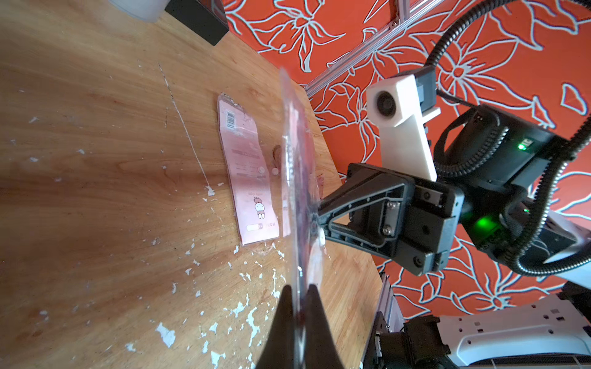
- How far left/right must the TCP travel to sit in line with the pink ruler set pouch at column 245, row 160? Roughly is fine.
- left: 9 cm
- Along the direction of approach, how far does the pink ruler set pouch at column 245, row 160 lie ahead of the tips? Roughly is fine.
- 25 cm
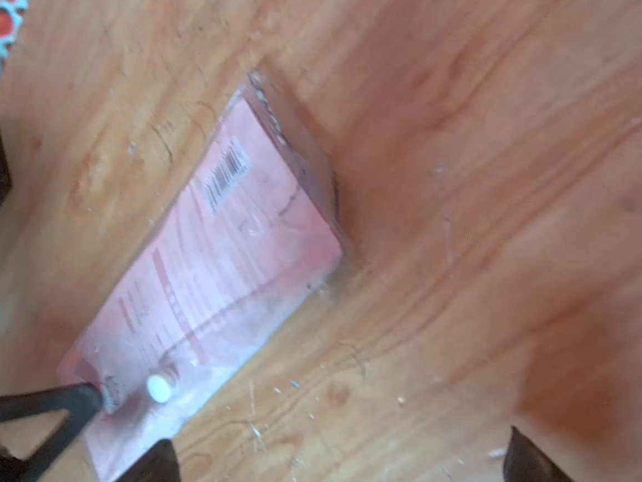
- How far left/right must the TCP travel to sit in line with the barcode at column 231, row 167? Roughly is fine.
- left: 5 cm
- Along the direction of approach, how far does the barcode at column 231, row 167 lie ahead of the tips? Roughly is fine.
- 9 cm
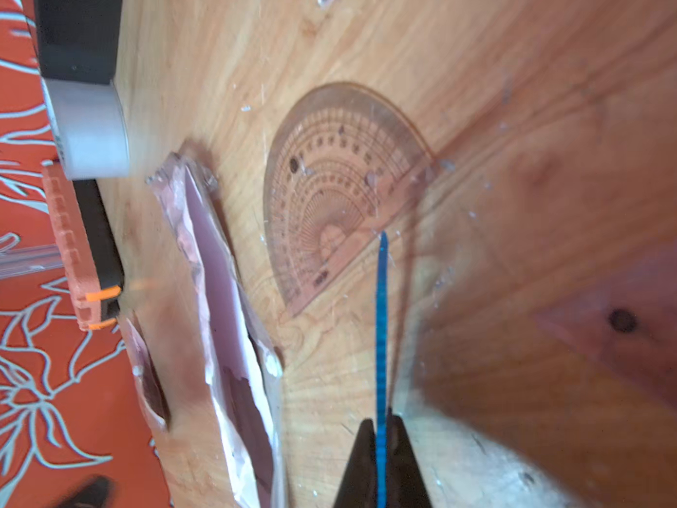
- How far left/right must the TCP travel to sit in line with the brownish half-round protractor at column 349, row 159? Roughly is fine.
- left: 1 cm
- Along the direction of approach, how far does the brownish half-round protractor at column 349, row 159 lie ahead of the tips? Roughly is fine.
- 4 cm
